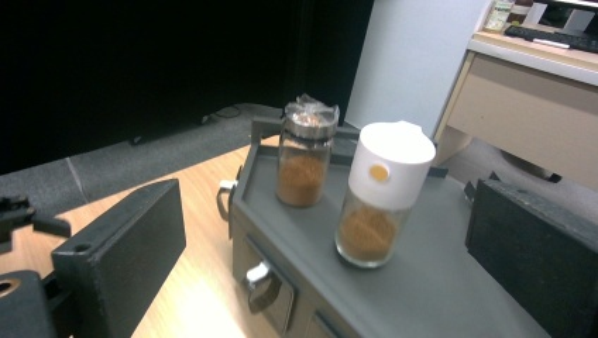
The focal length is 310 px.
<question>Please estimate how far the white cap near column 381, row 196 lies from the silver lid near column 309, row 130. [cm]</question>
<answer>Roughly 10.4 cm</answer>
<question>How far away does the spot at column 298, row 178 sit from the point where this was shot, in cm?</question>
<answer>Roughly 33.5 cm</answer>
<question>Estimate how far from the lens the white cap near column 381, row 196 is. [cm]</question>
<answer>Roughly 24.2 cm</answer>
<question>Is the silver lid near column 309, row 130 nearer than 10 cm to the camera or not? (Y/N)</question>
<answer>N</answer>
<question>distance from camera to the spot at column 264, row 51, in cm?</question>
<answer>Roughly 188.4 cm</answer>
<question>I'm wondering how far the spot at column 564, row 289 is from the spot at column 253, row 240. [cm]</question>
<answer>Roughly 25.9 cm</answer>
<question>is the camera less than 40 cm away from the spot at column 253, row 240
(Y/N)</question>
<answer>Y</answer>
